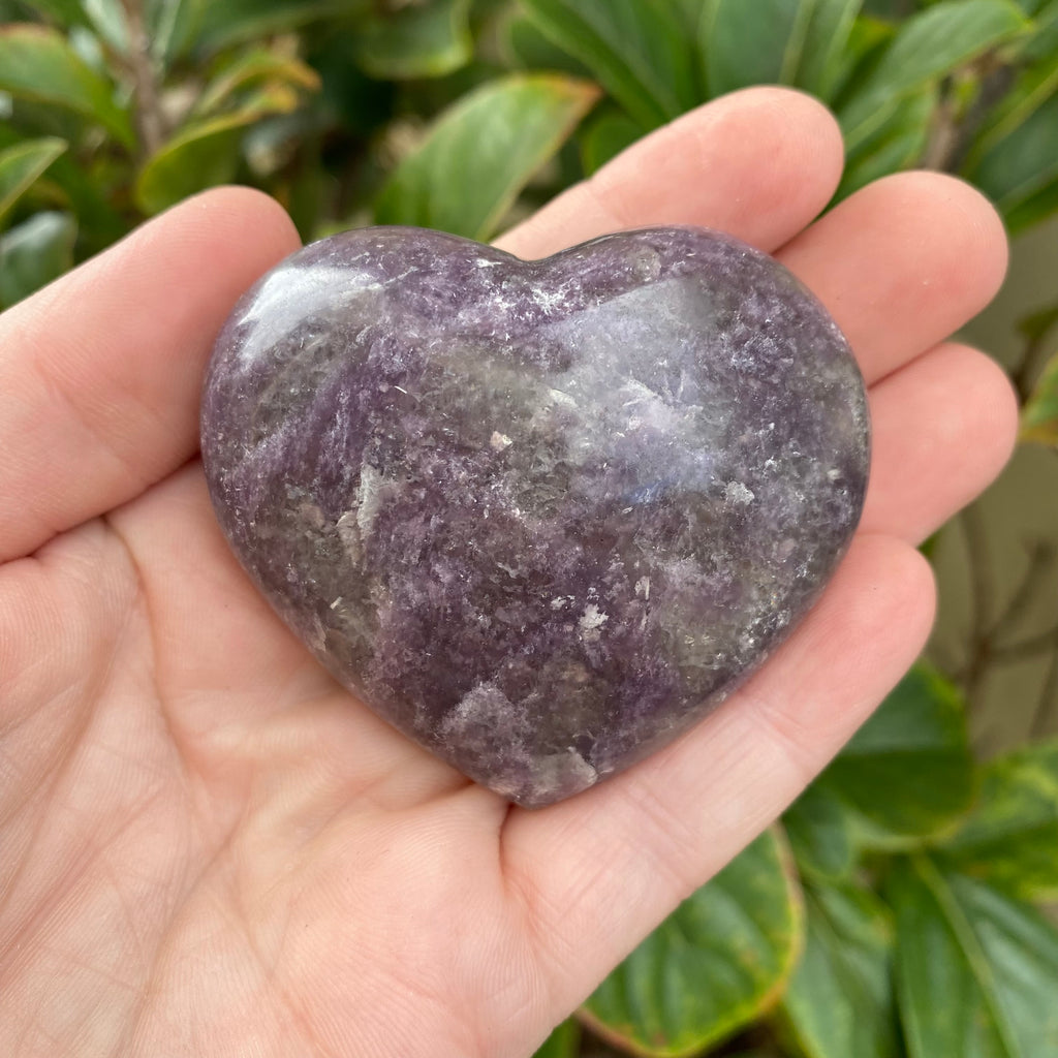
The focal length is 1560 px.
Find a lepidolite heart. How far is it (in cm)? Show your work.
Pixel: (535, 481)
Edges: (203, 449), (858, 508)
Size in pixels = √((858 − 203)² + (508 − 449)²) = 658 px
Actual size ≈ 7.9 cm
Depth = focal length × actual size / size in pixels = 1560 × 7.9 / 658 = 18.7 cm
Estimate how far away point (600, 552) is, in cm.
18.2
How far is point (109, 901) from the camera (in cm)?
18.8
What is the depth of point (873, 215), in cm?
21.1
